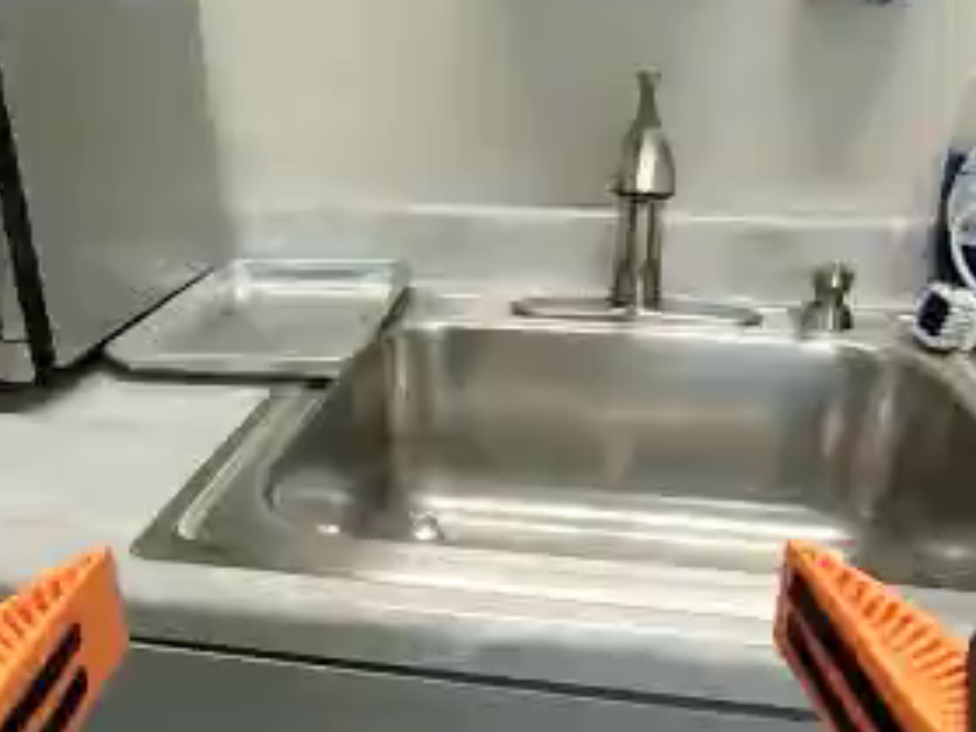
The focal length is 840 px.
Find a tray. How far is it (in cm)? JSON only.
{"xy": [257, 316], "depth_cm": 87.4}
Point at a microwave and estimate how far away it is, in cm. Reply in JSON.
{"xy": [8, 141], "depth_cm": 59.9}
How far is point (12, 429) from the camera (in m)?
0.652
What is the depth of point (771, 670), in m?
0.421
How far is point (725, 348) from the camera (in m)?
0.829
